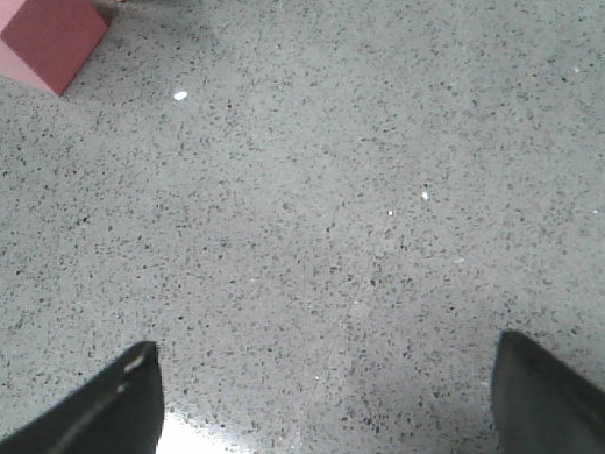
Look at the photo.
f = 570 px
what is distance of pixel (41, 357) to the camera About 31.3 centimetres.
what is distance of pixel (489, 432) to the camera About 25.6 centimetres.
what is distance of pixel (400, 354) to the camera About 27.7 centimetres.
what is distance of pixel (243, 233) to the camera About 31.8 centimetres.
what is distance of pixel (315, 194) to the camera About 31.8 centimetres.
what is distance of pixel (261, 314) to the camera About 29.8 centimetres.
